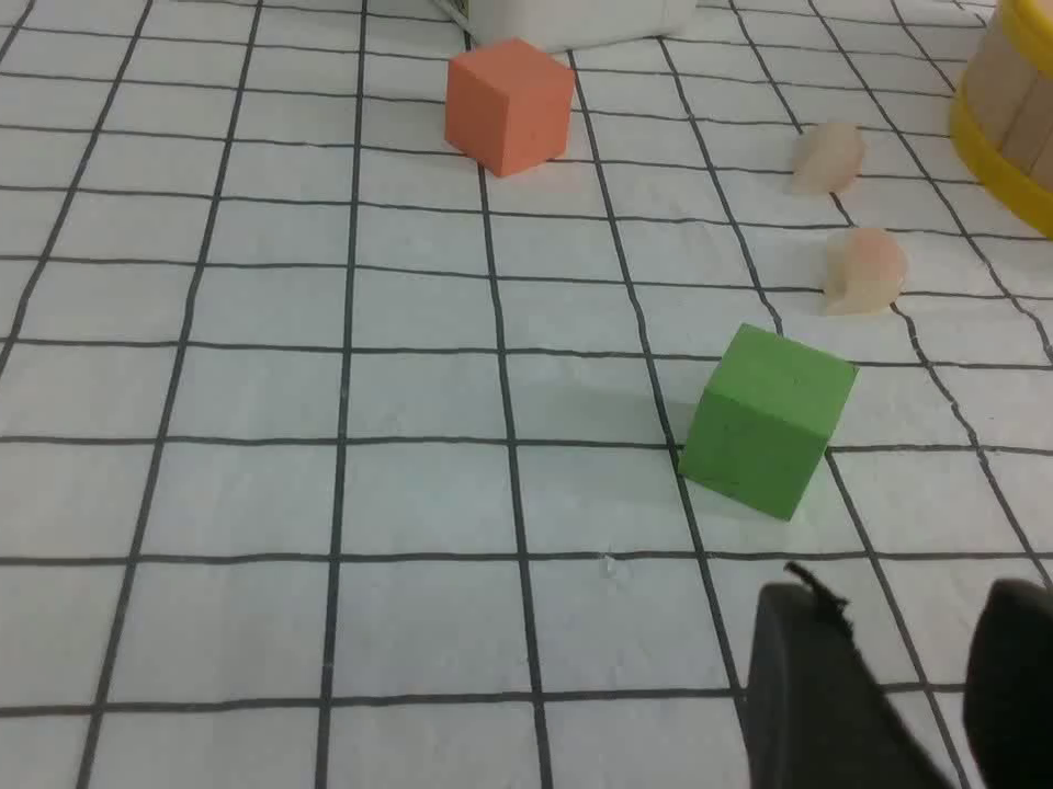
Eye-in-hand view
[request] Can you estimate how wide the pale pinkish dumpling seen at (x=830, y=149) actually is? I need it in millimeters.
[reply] 27 millimeters wide.
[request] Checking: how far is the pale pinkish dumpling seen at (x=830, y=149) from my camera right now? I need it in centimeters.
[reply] Approximately 41.8 centimeters.
